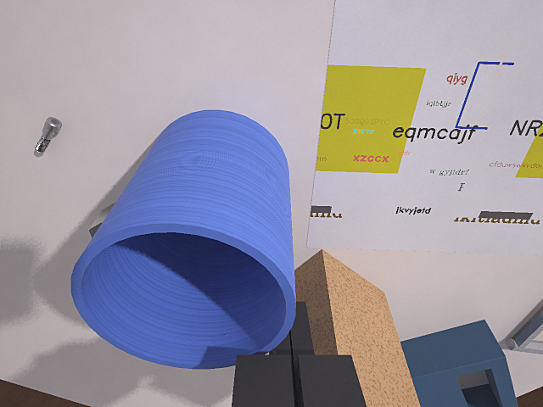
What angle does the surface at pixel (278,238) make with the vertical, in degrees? 0
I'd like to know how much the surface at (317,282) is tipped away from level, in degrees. 90
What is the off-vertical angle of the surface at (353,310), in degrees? 0
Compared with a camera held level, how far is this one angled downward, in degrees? 55
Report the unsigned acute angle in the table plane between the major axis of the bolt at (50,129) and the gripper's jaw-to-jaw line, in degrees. 50
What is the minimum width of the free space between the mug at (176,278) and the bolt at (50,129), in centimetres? 4.0
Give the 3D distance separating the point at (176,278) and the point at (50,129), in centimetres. 8.6
